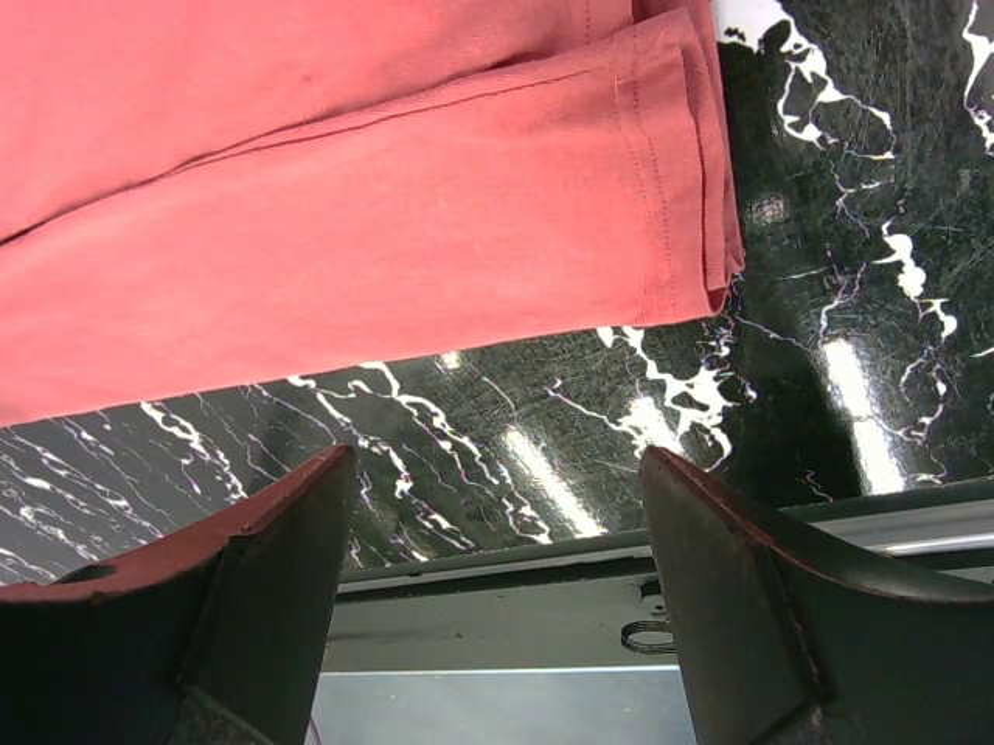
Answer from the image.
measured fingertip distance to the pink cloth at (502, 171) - 11.9 cm.
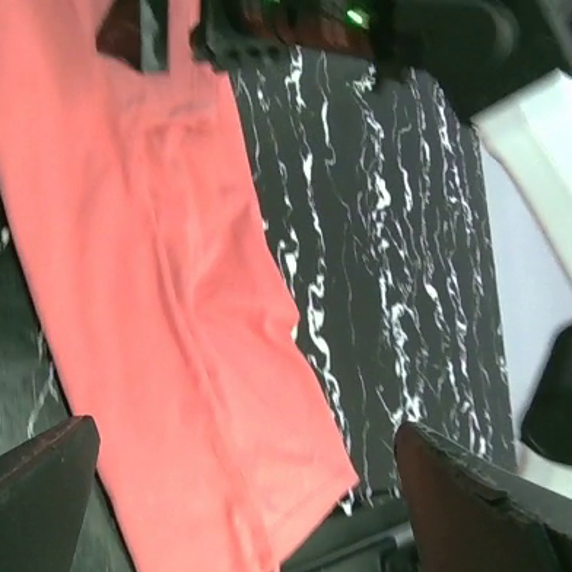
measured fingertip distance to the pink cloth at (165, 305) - 31.0 cm.
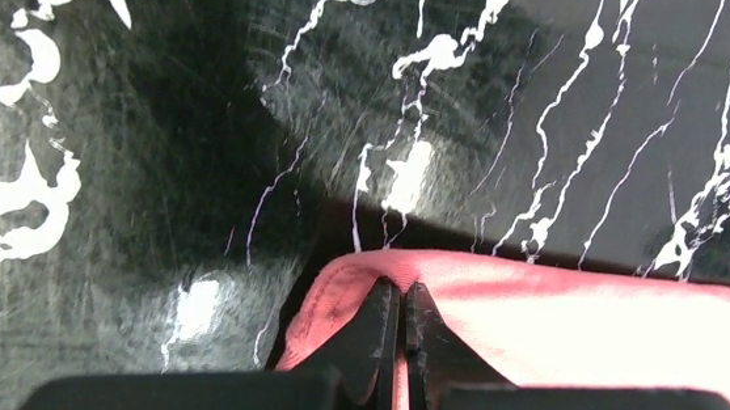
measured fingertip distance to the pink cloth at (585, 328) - 10.1 cm.
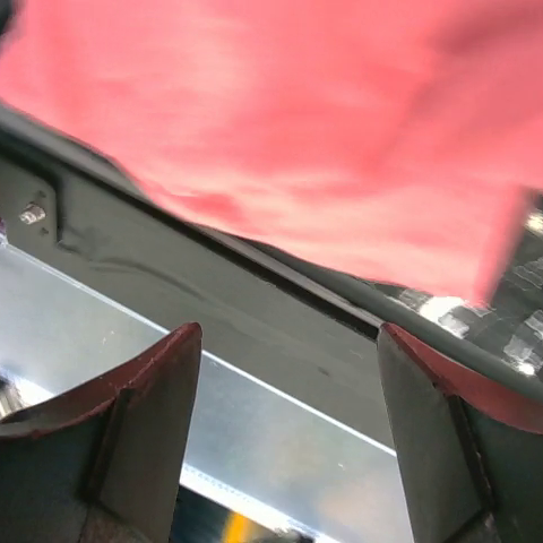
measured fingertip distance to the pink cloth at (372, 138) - 8.2 cm.
